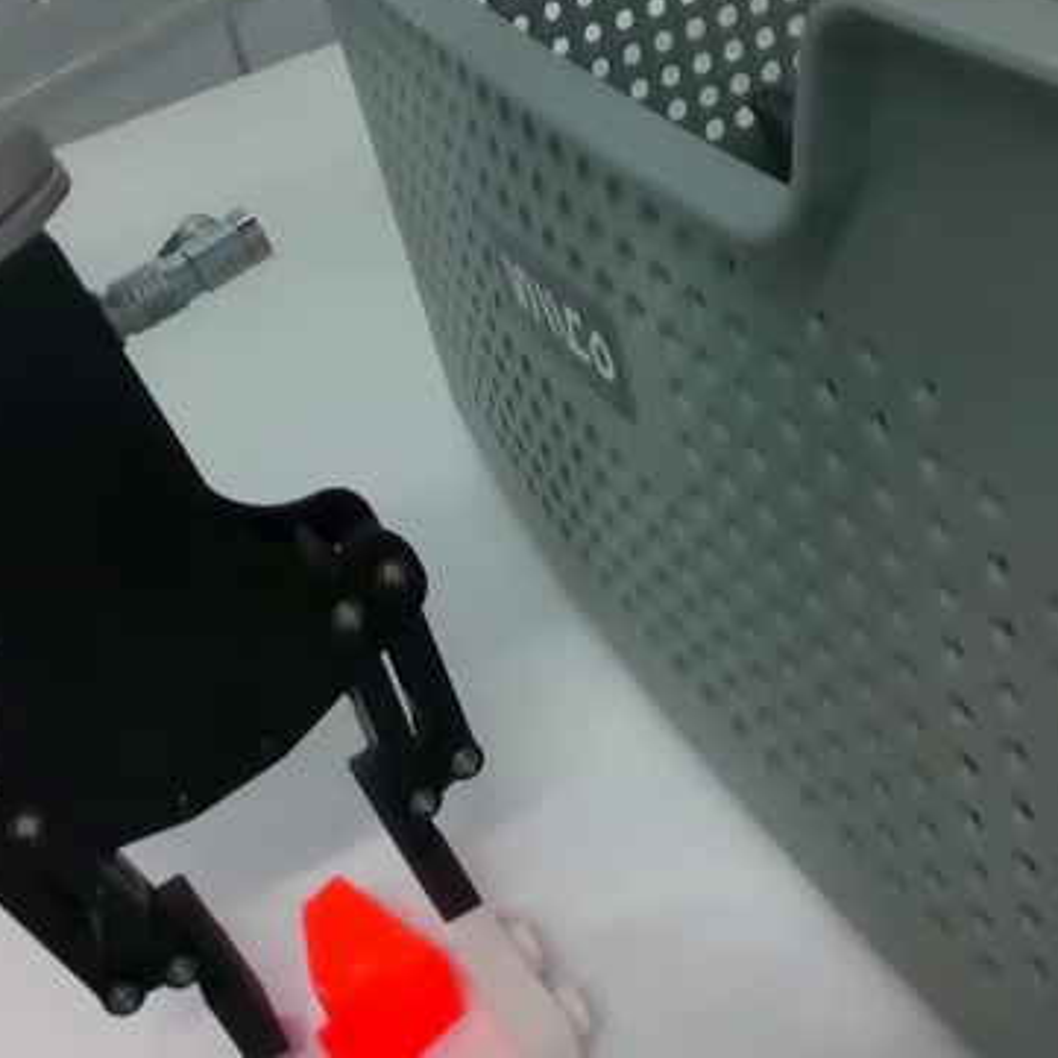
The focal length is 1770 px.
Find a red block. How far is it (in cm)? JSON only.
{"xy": [388, 986], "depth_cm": 31.4}
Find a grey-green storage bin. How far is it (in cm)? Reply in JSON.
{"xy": [980, 458], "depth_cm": 20.0}
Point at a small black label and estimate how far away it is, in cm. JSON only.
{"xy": [570, 323], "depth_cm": 30.5}
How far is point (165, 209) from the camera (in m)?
0.632
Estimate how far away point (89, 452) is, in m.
0.248
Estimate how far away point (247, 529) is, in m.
0.267
